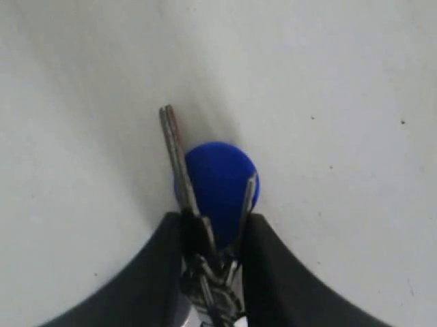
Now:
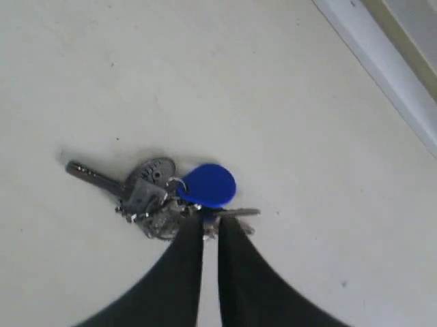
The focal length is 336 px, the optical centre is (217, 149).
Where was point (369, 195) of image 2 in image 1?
out of view
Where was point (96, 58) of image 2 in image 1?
out of view
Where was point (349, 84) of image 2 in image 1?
out of view
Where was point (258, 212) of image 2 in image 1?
out of view
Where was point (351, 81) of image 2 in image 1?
out of view
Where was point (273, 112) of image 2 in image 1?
out of view
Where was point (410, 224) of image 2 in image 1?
out of view
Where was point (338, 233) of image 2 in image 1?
out of view
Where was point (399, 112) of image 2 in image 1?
out of view
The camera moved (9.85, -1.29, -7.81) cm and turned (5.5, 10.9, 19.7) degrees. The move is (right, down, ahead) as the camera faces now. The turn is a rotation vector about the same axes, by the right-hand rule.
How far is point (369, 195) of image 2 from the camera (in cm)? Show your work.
Same point in image 1: out of view, so can't triangulate
Depth by eye ≈ 25.3 cm
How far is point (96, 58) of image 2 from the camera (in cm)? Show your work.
Same point in image 1: out of view, so can't triangulate
Depth by eye ≈ 20.6 cm
